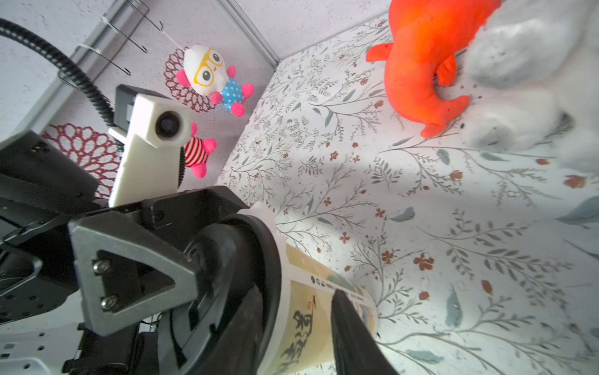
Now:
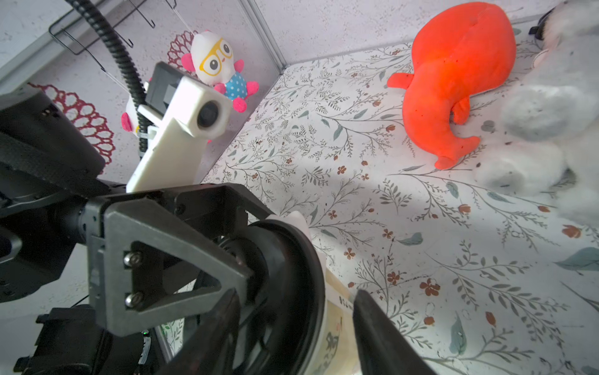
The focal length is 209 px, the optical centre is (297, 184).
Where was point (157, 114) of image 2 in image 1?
[124, 133]
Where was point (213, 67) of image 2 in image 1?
[206, 77]
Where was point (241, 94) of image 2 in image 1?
[238, 98]
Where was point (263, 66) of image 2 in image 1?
[257, 66]
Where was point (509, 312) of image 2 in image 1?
[506, 277]
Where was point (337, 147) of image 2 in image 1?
[328, 133]
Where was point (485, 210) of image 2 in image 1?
[479, 173]
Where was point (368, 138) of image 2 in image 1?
[357, 119]
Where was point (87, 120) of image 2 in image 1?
[103, 149]
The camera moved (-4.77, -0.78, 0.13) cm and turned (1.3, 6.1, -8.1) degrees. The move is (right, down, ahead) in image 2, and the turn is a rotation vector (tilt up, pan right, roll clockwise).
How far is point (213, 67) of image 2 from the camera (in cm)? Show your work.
In image 1: (206, 77)
Lens distortion: small, but non-square pixels can throw off triangulation
Depth ~ 55.1 cm
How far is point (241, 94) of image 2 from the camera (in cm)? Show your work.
In image 1: (238, 98)
Lens distortion: small, but non-square pixels can throw off triangulation
Depth ~ 63.6 cm
